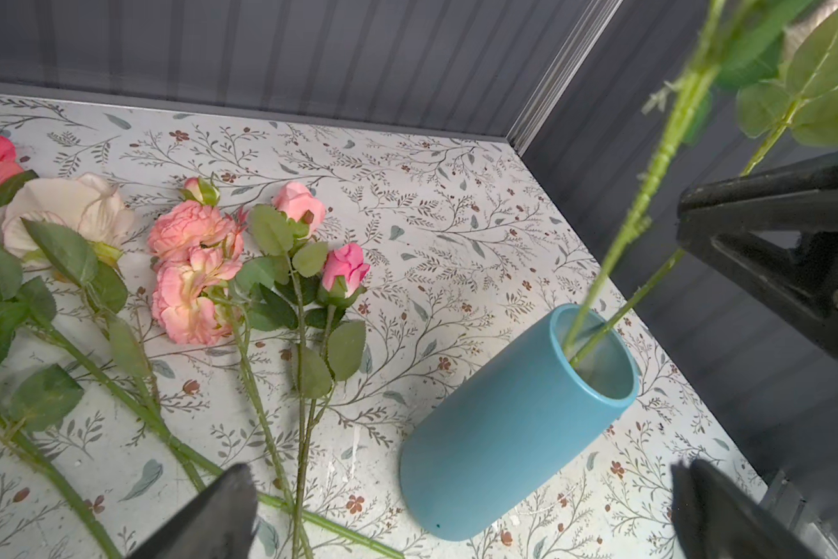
- the blue vase @ (524, 416) to the green flower stem @ (21, 445) straight line: 323mm.
- true length of the blue vase @ (524, 416): 217mm.
- the green flower stem @ (21, 445) depth value: 275mm.
